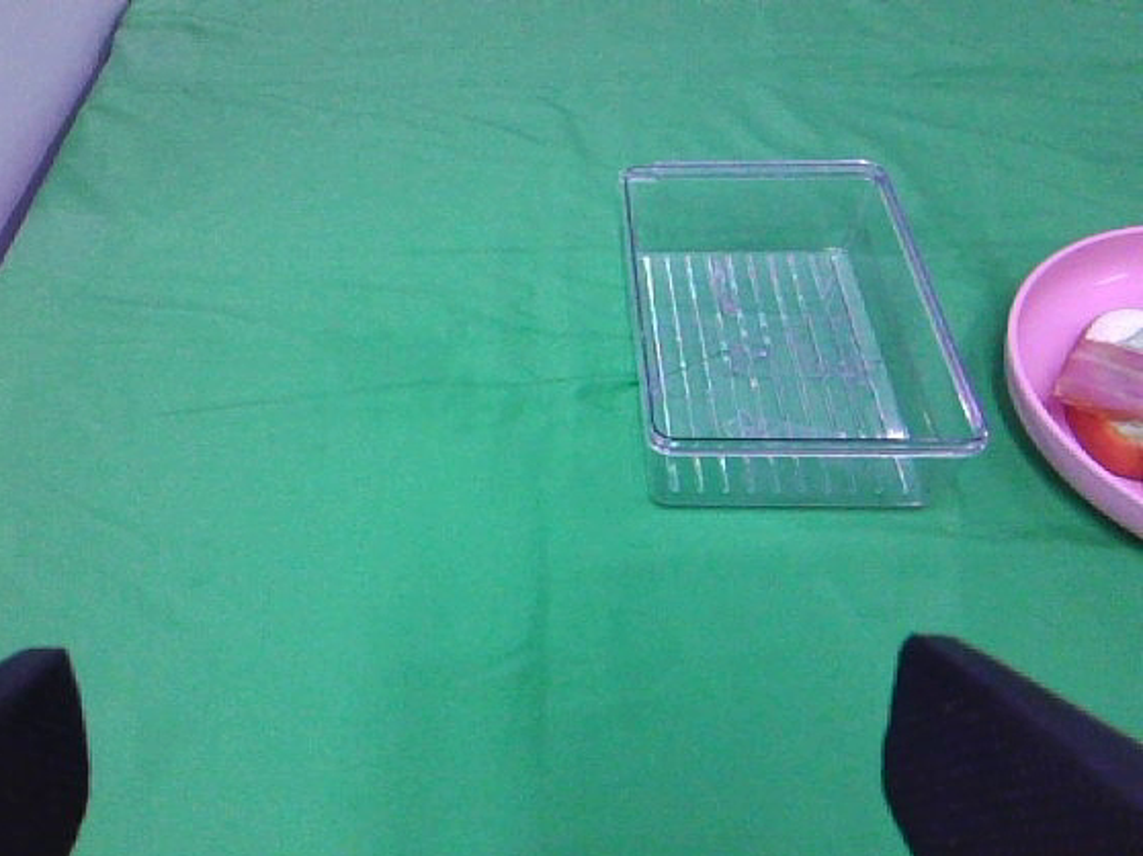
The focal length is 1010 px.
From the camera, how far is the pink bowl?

Approximately 50.3 centimeters

